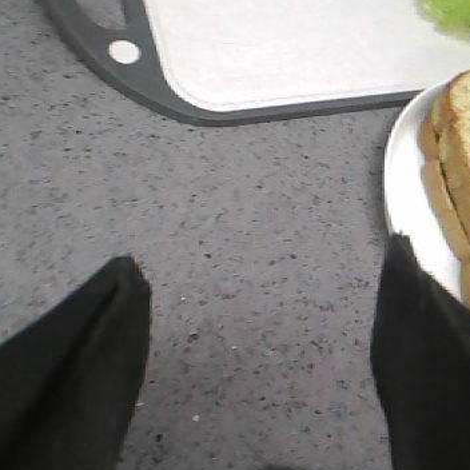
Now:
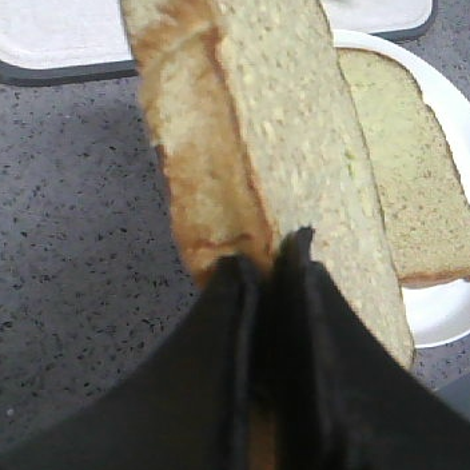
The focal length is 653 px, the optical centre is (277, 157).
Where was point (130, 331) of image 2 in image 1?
[301, 351]
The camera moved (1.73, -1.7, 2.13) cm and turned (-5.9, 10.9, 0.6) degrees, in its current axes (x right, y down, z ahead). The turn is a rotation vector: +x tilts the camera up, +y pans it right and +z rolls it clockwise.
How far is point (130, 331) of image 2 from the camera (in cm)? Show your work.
In image 1: (301, 351)
Lens distortion: small
With the camera's turn undone = (301, 351) rotated by (5.9, -10.9, -0.6) degrees = (178, 282)
Parallax in y = 282 - 331 = -49 px
Pixels from centre = 282 - 157 = 125 px
Depth = (focal length * move down - pixels from centre * move ahead) / parallax = (653 * (-1.7) - 125 * 2.13) / (-49) = (-1110.1 - 266.25) / (-49) = -1376.35 / (-49) = 28.1 cm
